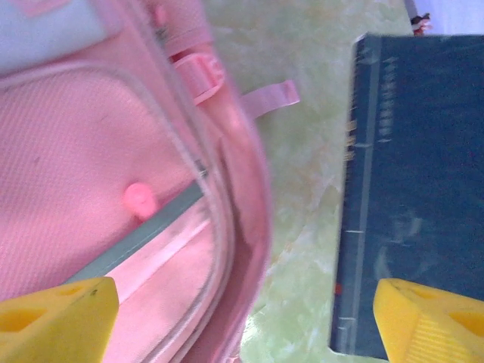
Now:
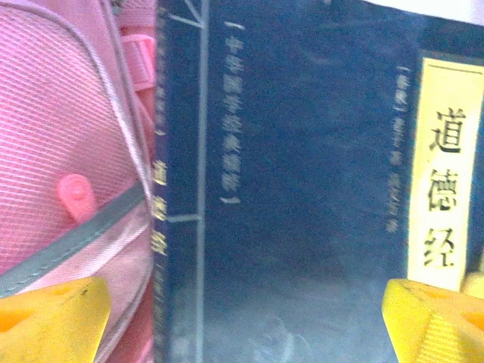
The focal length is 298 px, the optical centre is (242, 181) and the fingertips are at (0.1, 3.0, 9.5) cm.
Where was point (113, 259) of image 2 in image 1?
[178, 250]
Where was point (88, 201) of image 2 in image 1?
[151, 203]
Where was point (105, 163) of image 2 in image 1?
[161, 170]
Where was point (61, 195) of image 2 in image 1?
[126, 201]
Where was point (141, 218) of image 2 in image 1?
[203, 212]
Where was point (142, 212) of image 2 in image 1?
[202, 207]
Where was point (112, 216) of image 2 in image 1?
[172, 213]
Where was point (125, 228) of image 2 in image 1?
[186, 222]
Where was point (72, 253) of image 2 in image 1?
[141, 246]
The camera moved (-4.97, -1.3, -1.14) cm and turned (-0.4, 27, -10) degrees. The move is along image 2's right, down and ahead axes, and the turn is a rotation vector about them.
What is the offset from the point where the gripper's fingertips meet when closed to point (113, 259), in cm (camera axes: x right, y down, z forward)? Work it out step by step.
Match in image 1: (178, 250)
Lens distortion: small
Corrected for the turn = (178, 250) rotated by (0.4, -27, 10) degrees = (-15, 236)
Disparity in x = -15 - 113 = -128 px
Pixels from centre = -15 - 242 = -257 px
Depth = (focal length * move right - pixels from centre * move ahead) / disparity = (298 * (-4.97) - (-257) * (-1.14)) / (-128) = (-1481.06 - 292.98) / (-128) = -1774.04 / (-128) = 13.9 cm
Right of the camera = (x - centre x) * depth / focal length = (113 - 242) * 13.9 / 298 = -6.0 cm
Down from the camera = (y - centre y) * depth / focal length = (259 - 181) * 13.9 / 298 = 3.6 cm
Offset = (right, down, depth) - fingertips = (-6.0, 3.6, 13.9) - (0.1, 3.0, 9.5) = (-6.1, 0.6, 4.4) cm
Between the fingers? no
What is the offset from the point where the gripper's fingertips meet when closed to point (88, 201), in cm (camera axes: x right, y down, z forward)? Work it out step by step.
Match in image 1: (151, 203)
Lens distortion: small
Corrected for the turn = (151, 203) rotated by (0.4, -27, 10) degrees = (-48, 171)
Disparity in x = -48 - 88 = -136 px
Pixels from centre = -48 - 242 = -290 px
Depth = (focal length * move right - pixels from centre * move ahead) / disparity = (298 * (-4.97) - (-290) * (-1.14)) / (-136) = (-1481.06 - 330.6) / (-136) = -1811.66 / (-136) = 13.3 cm
Right of the camera = (x - centre x) * depth / focal length = (88 - 242) * 13.3 / 298 = -6.9 cm
Down from the camera = (y - centre y) * depth / focal length = (201 - 181) * 13.3 / 298 = 0.9 cm
Offset = (right, down, depth) - fingertips = (-6.9, 0.9, 13.3) - (0.1, 3.0, 9.5) = (-7.0, -2.1, 3.8) cm
Between the fingers? no
